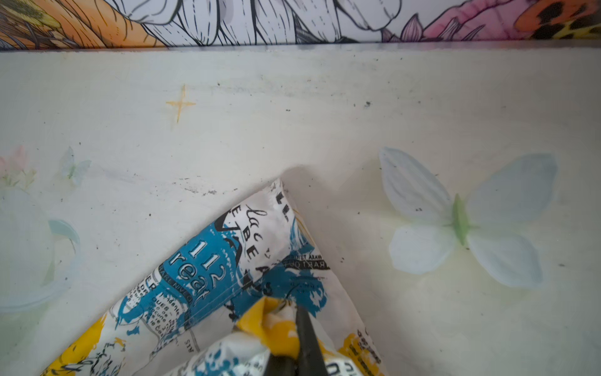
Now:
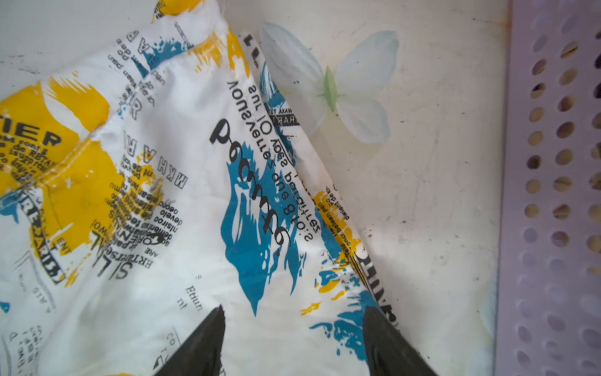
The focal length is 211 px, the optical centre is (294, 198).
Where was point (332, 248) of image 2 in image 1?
out of view
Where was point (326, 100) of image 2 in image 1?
[455, 231]
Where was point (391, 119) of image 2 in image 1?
[544, 260]
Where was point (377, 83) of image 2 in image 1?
[524, 216]
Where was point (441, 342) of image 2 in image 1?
out of view
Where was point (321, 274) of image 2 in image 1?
out of view
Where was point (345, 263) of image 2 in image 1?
out of view
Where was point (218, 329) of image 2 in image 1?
on the gripper
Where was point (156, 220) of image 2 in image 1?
hidden
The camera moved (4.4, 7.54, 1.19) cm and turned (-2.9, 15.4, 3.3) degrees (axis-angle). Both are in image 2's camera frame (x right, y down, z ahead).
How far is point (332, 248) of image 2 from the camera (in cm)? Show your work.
Match in image 1: out of view, so can't triangulate
Depth: about 14.0 cm
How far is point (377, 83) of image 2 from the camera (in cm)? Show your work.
Match in image 1: (524, 216)
Lens distortion: small, but non-square pixels can throw off triangulation
Depth: about 15.7 cm
